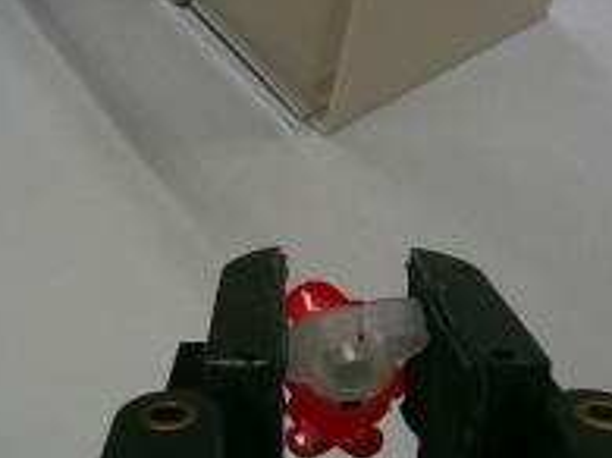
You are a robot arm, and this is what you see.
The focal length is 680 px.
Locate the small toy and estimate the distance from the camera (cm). x=340, y=384, 8.2 cm
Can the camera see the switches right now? no
